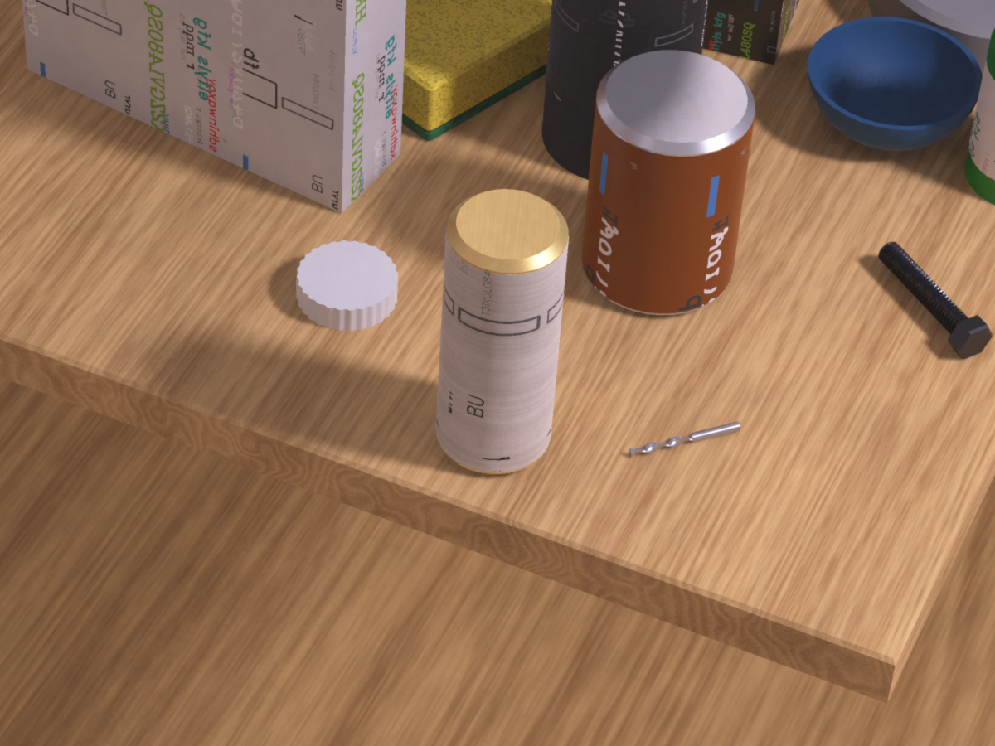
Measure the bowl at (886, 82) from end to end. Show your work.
True span ≈ 8.7 cm
Opposite edges: (808, 67), (977, 100)
Span in pixels = sqrt((977 - 808)^2 + (100 - 67)^2) = 172 px
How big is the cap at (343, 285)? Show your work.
True span ≈ 4.8 cm
Opposite edges: (297, 285), (397, 285)
Span in pixels = 397 - 297 = 100 px
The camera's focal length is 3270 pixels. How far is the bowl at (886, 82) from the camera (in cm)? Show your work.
Depth = focal length * true span / span in pixels = 3270 * 8.7 / 172 = 165.4 cm
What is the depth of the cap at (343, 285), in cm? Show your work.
Depth = focal length * true span / span in pixels = 3270 * 4.8 / 100 = 157.0 cm
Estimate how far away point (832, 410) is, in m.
1.529
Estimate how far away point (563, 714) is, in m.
2.406
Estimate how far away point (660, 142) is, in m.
1.491
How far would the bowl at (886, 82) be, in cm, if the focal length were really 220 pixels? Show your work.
Depth = focal length * true span / span in pixels = 220 * 8.7 / 172 = 11.1 cm
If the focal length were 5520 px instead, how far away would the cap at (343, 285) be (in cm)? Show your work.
Depth = focal length * true span / span in pixels = 5520 * 4.8 / 100 = 265.0 cm
